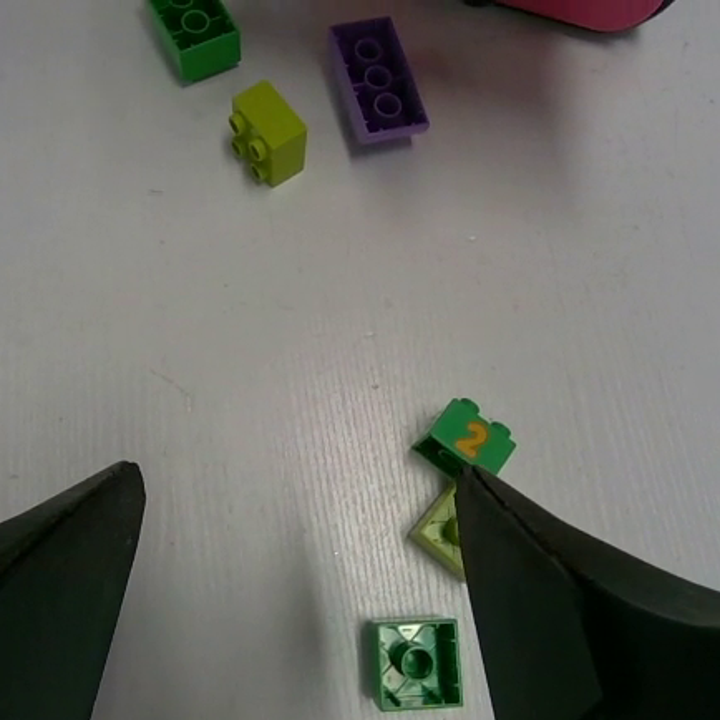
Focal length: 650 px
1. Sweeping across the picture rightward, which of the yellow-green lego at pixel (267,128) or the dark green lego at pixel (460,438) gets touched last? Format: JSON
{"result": "the dark green lego"}
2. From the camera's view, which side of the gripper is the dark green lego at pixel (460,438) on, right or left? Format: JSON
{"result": "right"}
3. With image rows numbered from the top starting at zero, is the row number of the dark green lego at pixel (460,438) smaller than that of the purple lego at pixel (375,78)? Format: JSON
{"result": "no"}
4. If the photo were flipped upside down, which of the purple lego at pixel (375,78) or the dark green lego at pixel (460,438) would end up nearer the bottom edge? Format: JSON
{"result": "the purple lego"}
